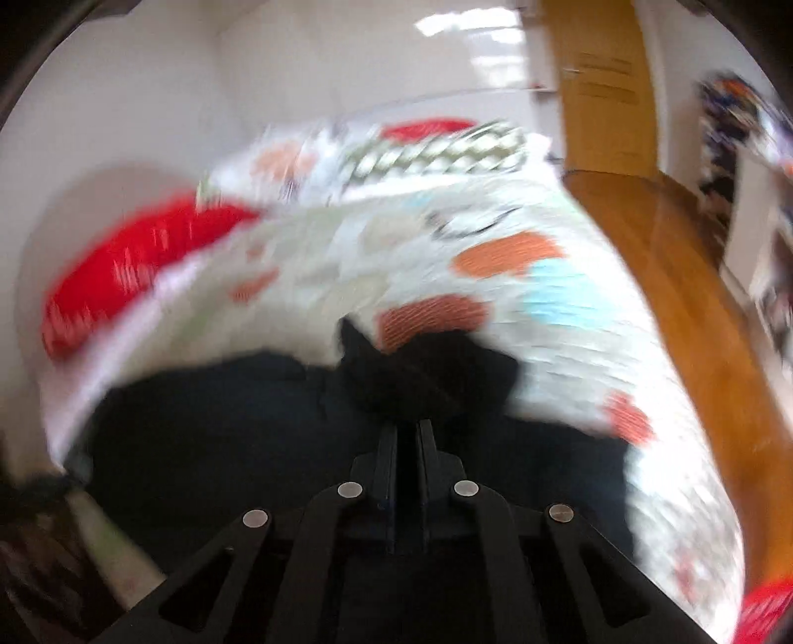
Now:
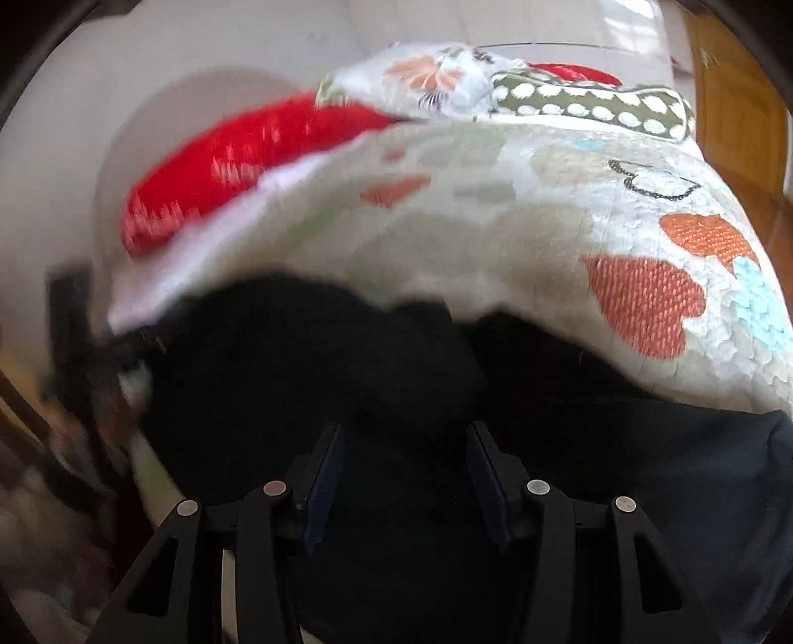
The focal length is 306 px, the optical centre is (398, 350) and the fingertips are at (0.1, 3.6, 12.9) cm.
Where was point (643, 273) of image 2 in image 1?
[426, 313]
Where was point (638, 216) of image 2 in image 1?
[433, 263]
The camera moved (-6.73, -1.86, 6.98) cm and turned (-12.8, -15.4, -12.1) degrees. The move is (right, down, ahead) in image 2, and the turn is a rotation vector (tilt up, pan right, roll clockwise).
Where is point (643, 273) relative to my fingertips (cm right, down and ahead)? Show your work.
Match in image 1: (426, 313)
Lens distortion: too large to triangulate
Estimated depth ≈ 15.5 cm
Right of the camera ≈ 16.8 cm
Down from the camera ≈ -5.3 cm
From the fingertips = (right, down, depth) - fingertips = (16.8, -5.3, 15.5) - (0.1, 3.6, 12.9) = (16.7, -8.9, 2.6) cm
Between the fingers? no
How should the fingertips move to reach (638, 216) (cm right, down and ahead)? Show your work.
Match in image 1: (433, 263)
Lens distortion: too large to triangulate
Estimated depth ≈ 18.4 cm
Right of the camera ≈ 20.7 cm
Down from the camera ≈ -11.6 cm
From the fingertips = (right, down, depth) - fingertips = (20.7, -11.6, 18.4) - (0.1, 3.6, 12.9) = (20.6, -15.2, 5.5) cm
Between the fingers? no
